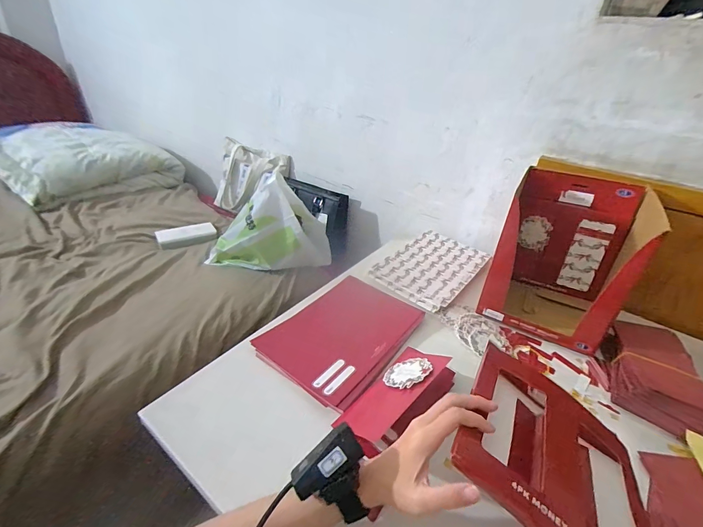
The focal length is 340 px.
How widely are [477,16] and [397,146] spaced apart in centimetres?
31.4

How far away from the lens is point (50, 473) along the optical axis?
52.3cm

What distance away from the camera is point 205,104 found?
118.4 cm

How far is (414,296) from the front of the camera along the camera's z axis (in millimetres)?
679

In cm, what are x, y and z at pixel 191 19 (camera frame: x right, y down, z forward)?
(-49.5, -75.4, 106.0)

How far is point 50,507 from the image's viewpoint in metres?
0.52

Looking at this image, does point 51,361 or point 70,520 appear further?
point 51,361

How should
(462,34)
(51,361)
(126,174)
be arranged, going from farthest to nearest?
(126,174), (462,34), (51,361)

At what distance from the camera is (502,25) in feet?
2.24

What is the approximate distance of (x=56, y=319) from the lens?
0.73 metres

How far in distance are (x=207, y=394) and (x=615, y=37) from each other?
898mm

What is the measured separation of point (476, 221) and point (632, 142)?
13.13 inches

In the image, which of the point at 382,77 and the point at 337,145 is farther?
the point at 337,145

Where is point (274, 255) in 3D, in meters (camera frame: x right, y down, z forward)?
(-0.202, -0.022, 0.905)

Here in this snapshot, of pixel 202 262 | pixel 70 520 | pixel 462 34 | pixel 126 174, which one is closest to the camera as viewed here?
pixel 70 520

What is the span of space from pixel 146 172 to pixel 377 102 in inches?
38.02

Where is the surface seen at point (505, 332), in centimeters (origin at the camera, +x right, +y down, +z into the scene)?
(28.0, 12.5, 62.2)

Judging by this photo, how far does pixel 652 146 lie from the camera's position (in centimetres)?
60.8

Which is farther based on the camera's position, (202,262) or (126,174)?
(126,174)

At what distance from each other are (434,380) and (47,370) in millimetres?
664

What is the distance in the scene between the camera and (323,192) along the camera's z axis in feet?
3.35

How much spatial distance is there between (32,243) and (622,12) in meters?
1.61

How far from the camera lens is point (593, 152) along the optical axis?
0.66 m
